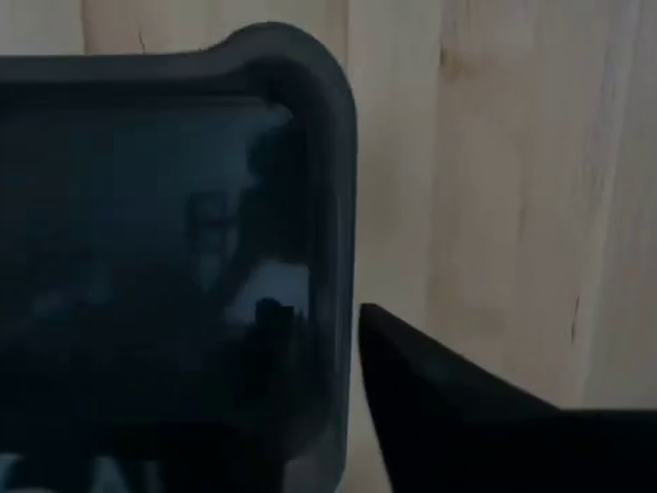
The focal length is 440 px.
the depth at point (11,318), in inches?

I'd estimate 6.4 inches.

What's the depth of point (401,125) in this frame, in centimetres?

Looks like 24.6 centimetres.

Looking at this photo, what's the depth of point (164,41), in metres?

I'd say 0.228 metres.

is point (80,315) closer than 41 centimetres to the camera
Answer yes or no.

yes

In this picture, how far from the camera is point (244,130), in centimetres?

Roughly 16.2 centimetres from the viewpoint.

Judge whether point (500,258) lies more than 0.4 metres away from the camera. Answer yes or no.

no

